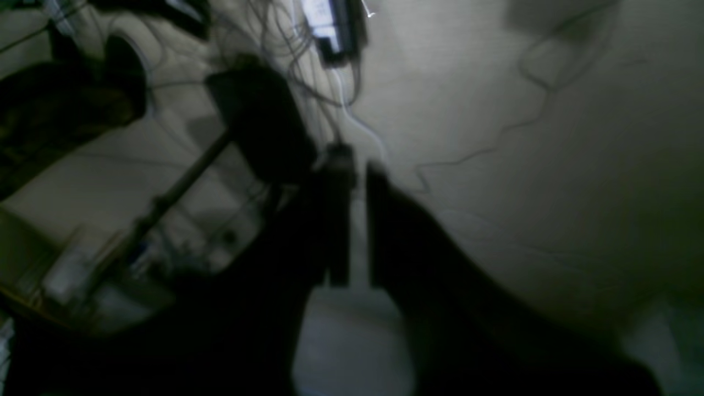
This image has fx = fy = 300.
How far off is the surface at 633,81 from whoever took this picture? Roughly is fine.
0.07 m.
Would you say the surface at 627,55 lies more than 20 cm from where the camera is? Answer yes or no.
No.
